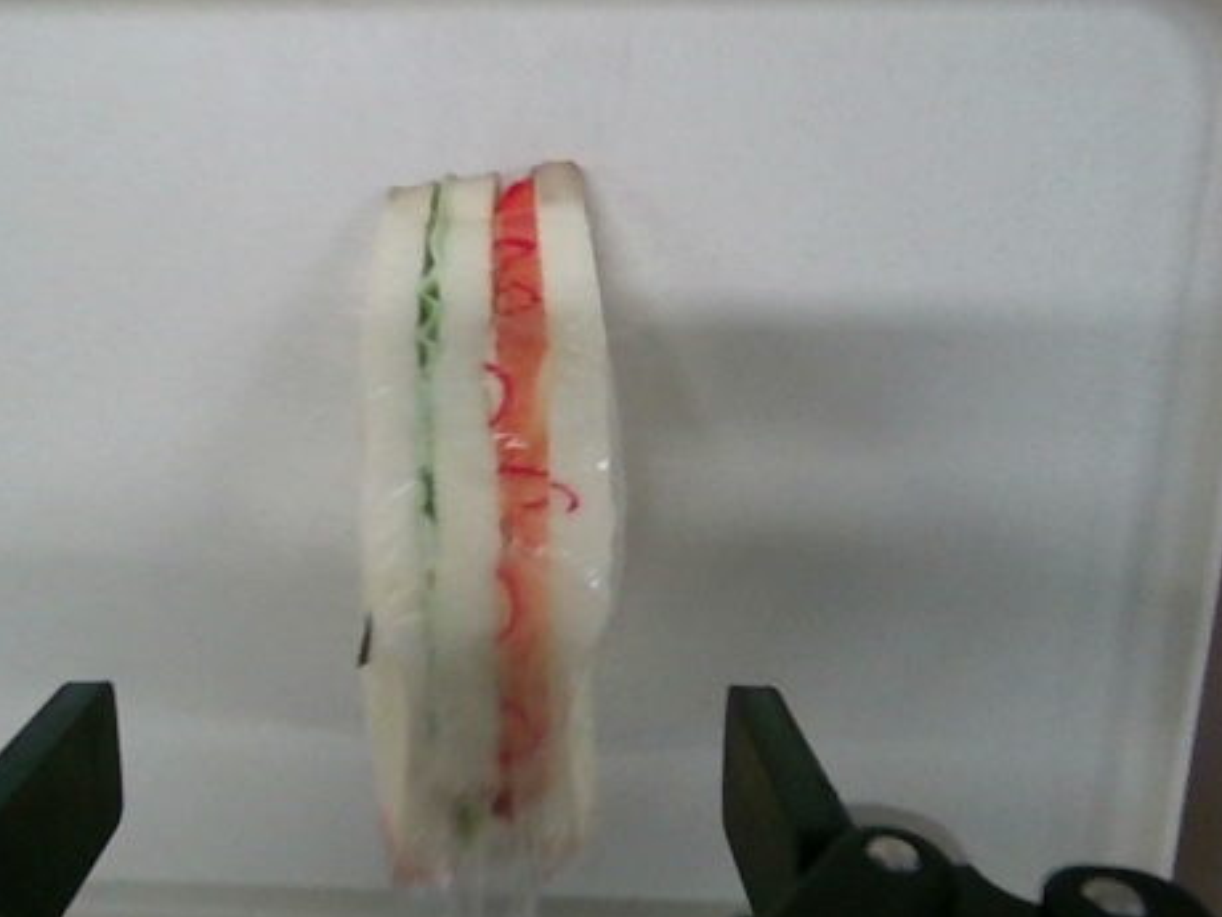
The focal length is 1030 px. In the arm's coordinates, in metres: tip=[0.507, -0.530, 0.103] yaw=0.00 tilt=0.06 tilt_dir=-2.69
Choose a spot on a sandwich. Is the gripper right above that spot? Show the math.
Sandwich: pixel (492, 546)
Going straight down, the gripper lands at: (445, 635)
Error right in the picture ≈ 0.009 m
Error up in the picture ≈ 0.016 m
Picture right, in the arm's axes = (cos(yaw), sin(yaw)) = (cos(0.00), sin(0.00)) = (1.000, 0.000)
Picture up, in the arm's axes = (-sin(yaw), cos(yaw)) = (0.000, 1.000)
Move = error right * picture right + error up * picture up = 0.009 * (1.000, 0.000) + 0.016 * (0.000, 1.000) = (0.009, 0.016) m
Target = tip + move = (0.507, -0.530) + (0.009, 0.016) = (0.516, -0.514) m
Length of the move = sqrt(0.009^2 + 0.016^2) = 0.018 m
Lined up (within 0.02 m)? 0.018 < 0.02, so yes
